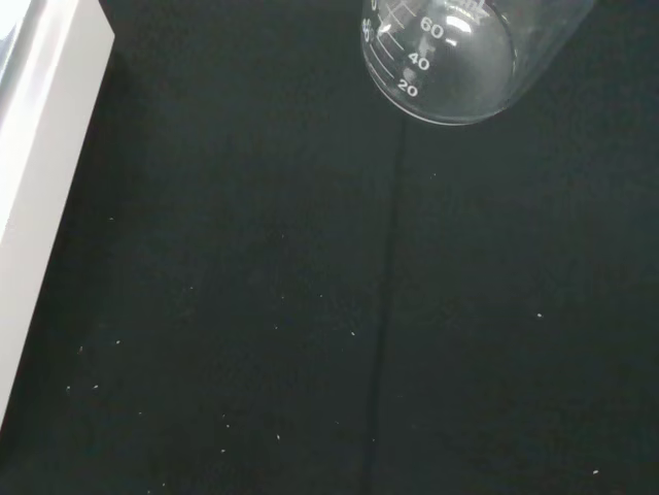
I want to know how far the point at <430, 219> is from the camera.
A: 38 inches B: 22 inches C: 13 inches D: 64 inches
C

If I'm looking through this camera, how far away is the point at <129, 251>?
A: 7 inches B: 24 inches C: 13 inches
C

How much distance separates the camera from the point at <241, 235>?
A: 2 inches B: 13 inches C: 7 inches D: 4 inches
B

